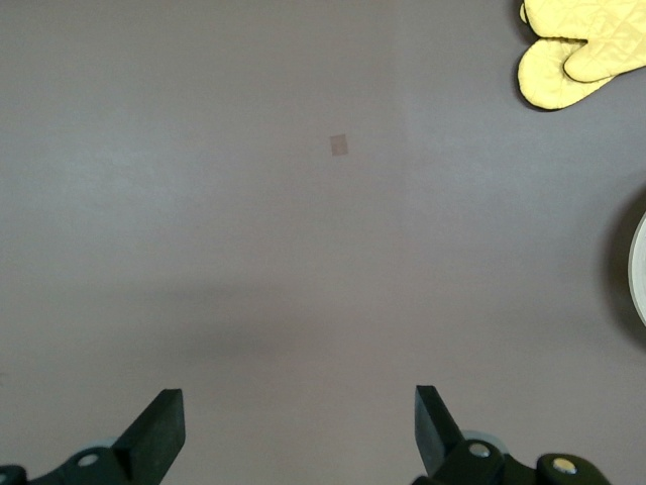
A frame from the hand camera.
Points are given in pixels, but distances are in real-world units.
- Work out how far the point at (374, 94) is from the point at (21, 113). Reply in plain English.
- They're about 55.3 cm apart.
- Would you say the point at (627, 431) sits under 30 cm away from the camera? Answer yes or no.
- no
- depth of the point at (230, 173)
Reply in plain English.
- Close to 59.6 cm.
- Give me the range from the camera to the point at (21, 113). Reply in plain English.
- Close to 61.1 cm.
